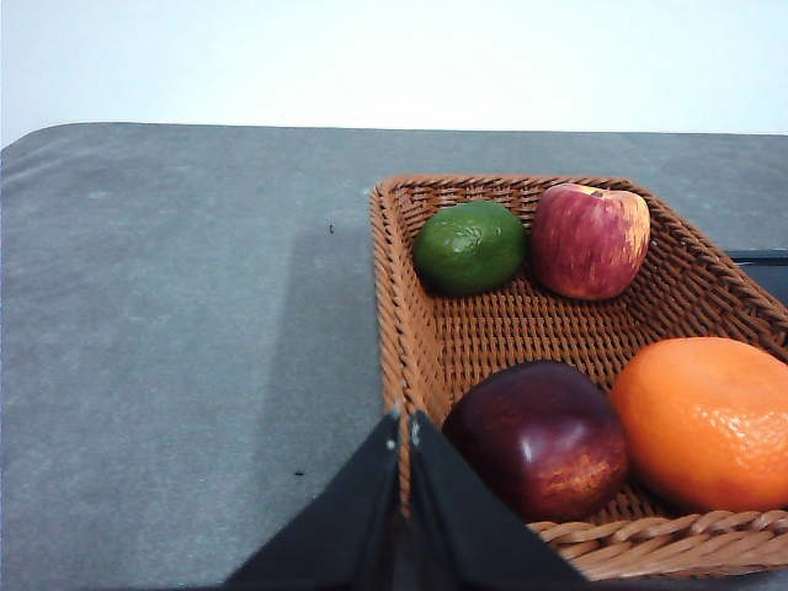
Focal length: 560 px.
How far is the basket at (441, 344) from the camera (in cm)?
29.7
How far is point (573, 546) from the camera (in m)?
0.16
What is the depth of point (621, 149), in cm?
68.5
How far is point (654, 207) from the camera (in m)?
0.37
